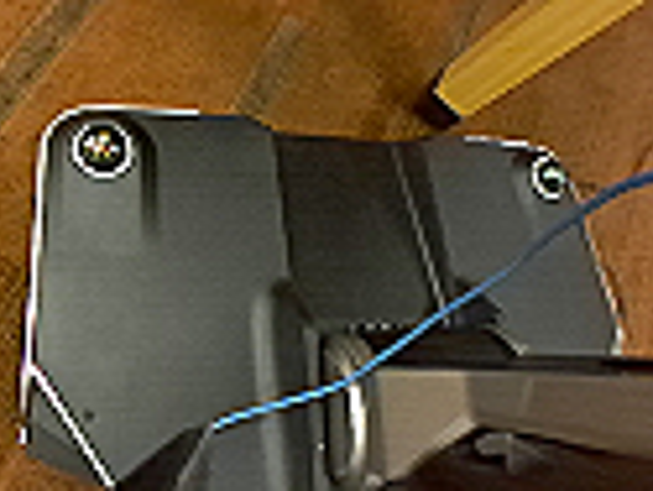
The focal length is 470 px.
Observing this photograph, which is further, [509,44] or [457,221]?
[509,44]

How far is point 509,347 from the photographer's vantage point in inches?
16.18

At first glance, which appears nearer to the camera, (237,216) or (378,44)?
(237,216)

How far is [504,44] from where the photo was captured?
86.5cm

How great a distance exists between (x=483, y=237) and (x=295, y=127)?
0.420 m

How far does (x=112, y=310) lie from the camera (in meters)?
0.385

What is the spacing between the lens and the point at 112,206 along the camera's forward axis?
0.407 meters

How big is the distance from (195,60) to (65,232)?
1.682 feet

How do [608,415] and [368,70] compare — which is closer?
[608,415]

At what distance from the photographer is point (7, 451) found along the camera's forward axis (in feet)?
1.912

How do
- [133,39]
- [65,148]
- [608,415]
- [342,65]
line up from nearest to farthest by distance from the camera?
[608,415], [65,148], [133,39], [342,65]

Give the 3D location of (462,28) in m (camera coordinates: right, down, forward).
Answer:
(0.297, -0.480, 1.081)

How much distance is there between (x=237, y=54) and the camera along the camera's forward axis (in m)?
0.832

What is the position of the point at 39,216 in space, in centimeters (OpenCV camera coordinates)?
(-24.6, -2.5, 38.4)

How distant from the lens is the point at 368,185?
0.558 m

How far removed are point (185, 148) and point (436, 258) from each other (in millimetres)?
298

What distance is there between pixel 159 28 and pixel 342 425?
28.26 inches

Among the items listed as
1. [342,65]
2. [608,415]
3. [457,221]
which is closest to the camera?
[608,415]

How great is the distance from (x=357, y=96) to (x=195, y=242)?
1.976 feet

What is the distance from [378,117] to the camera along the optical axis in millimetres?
935

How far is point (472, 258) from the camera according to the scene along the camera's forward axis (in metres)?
0.551

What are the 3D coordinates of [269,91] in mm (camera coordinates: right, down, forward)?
(-104, -277, 844)

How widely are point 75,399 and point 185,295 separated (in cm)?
11.9
